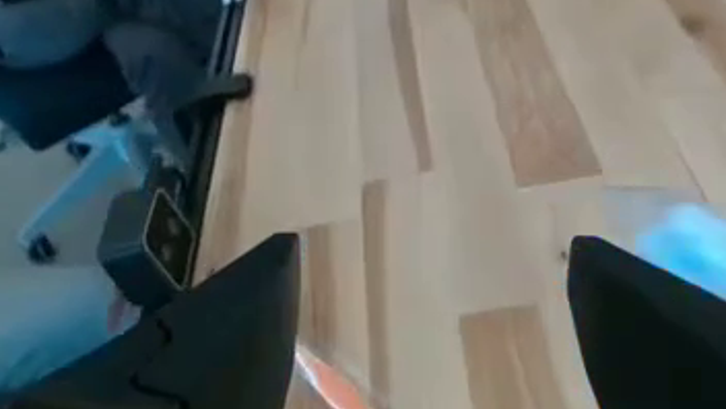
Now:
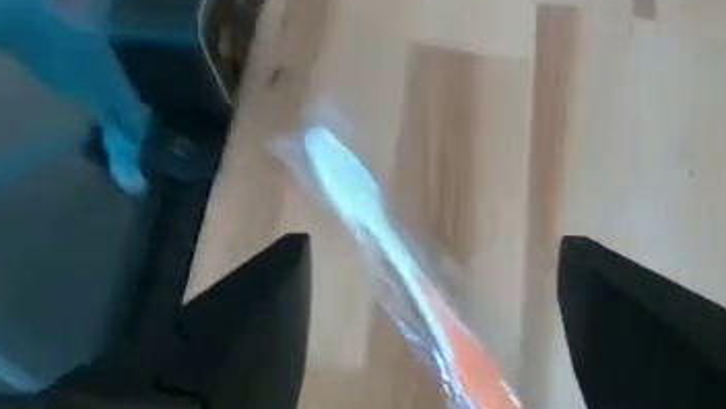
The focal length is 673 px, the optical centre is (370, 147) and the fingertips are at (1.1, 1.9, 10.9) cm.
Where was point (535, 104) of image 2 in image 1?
[365, 241]
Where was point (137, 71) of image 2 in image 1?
[120, 279]
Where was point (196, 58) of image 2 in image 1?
[147, 259]
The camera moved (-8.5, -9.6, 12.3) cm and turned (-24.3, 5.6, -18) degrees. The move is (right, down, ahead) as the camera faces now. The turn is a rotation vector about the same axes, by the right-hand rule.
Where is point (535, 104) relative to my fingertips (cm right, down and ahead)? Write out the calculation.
In image 1: (365, 241)
Lens distortion: small
Corrected for the turn = (365, 241) rotated by (24.3, -5.6, 18) degrees = (314, -63)
Shift in x = 314 − 535 = -221 px
Pixels from centre = 314 − 370 = -56 px
Depth = (focal length × move right − pixels from centre × move ahead) / shift = (673 × (-8.5) − (-56) × 12.3) / (-221) = (-5720.5 − (-688.8)) / (-221) = -5031.7 / (-221) = 22.8 cm
Right of the camera = (x − centre x) × depth / focal length = (535 − 370) × 22.8 / 673 = 5.6 cm
Down from the camera = (y − centre y) × depth / focal length = (104 − 147) × 22.8 / 673 = -1.5 cm
From the fingertips = (right, down, depth) − fingertips = (5.6, -1.5, 22.8) − (1.1, 1.9, 10.9) = (4.5, -3.4, 11.9) cm
Would the fingertips close on that exact spot? no
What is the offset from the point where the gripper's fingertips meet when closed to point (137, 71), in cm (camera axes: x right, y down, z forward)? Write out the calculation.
In image 1: (120, 279)
Lens distortion: small
Corrected for the turn = (120, 279) rotated by (24.3, -5.6, 18) degrees = (48, -110)
Shift in y = -110 − 71 = -181 px
Pixels from centre = -110 − 147 = -257 px
Depth = (focal length × move down − pixels from centre × move ahead) / shift = (673 × (-9.6) − (-257) × 12.3) / (-181) = (-6460.8 − (-3161.1)) / (-181) = -3299.7 / (-181) = 18.2 cm
Right of the camera = (x − centre x) × depth / focal length = (137 − 370) × 18.2 / 673 = -6.3 cm
Down from the camera = (y − centre y) × depth / focal length = (71 − 147) × 18.2 / 673 = -2.1 cm
From the fingertips = (right, down, depth) − fingertips = (-6.3, -2.1, 18.2) − (1.1, 1.9, 10.9) = (-7.4, -4.0, 7.3) cm
Would the fingertips close on that exact spot? no
